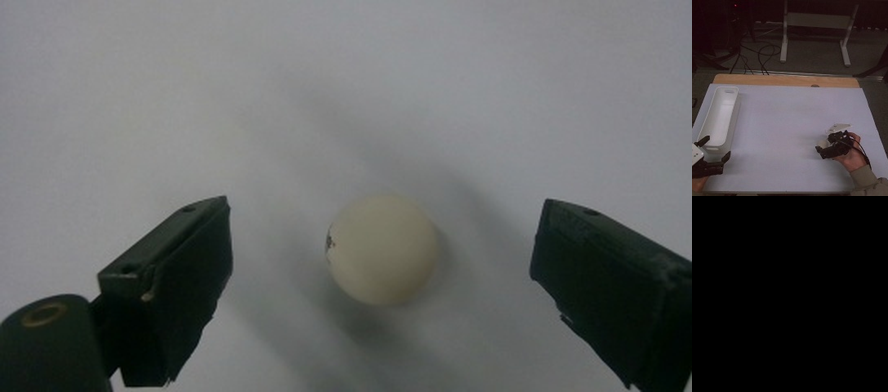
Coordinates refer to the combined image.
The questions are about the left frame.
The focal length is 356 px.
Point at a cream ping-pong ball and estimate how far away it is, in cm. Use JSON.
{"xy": [383, 248], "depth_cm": 11.5}
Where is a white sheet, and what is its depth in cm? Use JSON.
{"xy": [351, 90], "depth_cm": 17.7}
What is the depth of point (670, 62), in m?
0.189
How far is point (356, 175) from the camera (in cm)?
16.2
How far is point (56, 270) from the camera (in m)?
0.144
